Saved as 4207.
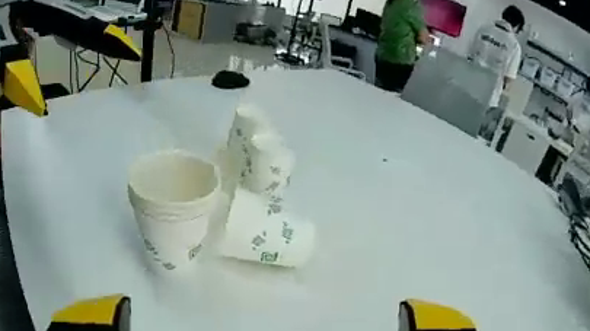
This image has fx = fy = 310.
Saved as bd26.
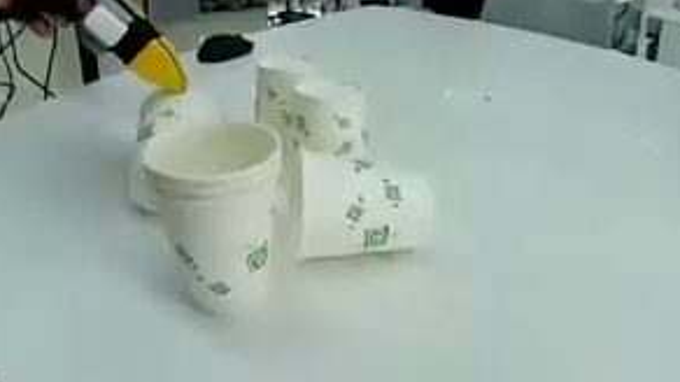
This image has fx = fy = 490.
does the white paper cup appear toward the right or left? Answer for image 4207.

left

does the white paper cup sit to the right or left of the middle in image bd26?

left

